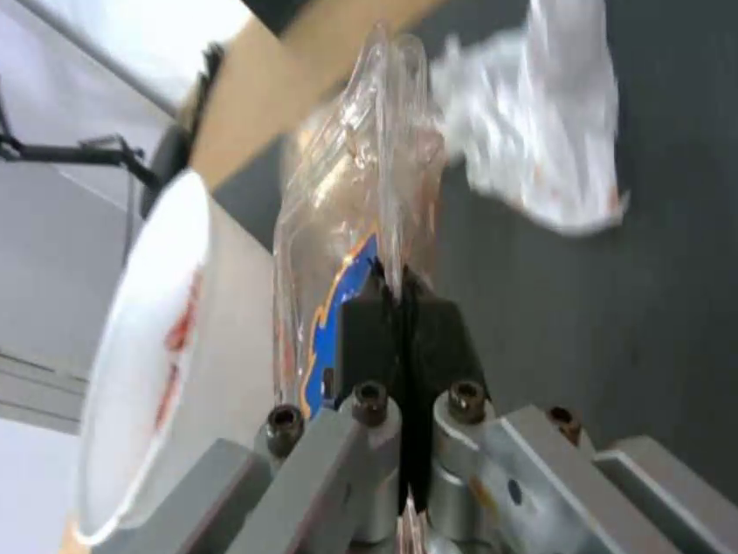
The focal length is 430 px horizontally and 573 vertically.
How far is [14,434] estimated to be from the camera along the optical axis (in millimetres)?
814

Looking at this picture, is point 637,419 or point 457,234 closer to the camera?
point 637,419

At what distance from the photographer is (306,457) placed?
7.4 cm

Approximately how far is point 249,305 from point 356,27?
0.240 meters

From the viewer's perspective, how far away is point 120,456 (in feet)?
1.223

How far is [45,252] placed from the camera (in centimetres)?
98.1

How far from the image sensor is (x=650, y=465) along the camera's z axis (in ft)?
0.247

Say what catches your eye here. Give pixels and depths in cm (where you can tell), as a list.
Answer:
- clear hinged tray [352,196]
- white bowl [152,353]: 42.2 cm
- white tissue wad [545,142]: 20.8 cm

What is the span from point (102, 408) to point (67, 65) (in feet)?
2.209

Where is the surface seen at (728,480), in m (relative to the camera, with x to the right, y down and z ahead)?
(0.122, 0.052, 0.147)

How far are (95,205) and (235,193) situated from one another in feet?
2.662

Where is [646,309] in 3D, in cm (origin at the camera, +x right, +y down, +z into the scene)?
(11.4, 1.0, 17.8)

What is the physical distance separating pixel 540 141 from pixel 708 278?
0.263ft

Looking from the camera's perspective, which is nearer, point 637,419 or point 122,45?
point 637,419

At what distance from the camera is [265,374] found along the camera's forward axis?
1.074 feet

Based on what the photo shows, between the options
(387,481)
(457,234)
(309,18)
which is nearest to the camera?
(387,481)

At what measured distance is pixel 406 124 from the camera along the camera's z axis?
0.146 metres

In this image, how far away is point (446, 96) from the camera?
25.6cm
